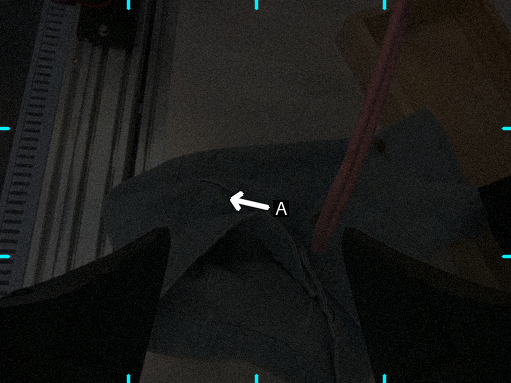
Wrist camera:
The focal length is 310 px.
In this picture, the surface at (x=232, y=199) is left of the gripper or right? left
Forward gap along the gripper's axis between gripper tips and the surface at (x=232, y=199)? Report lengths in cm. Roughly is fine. 13
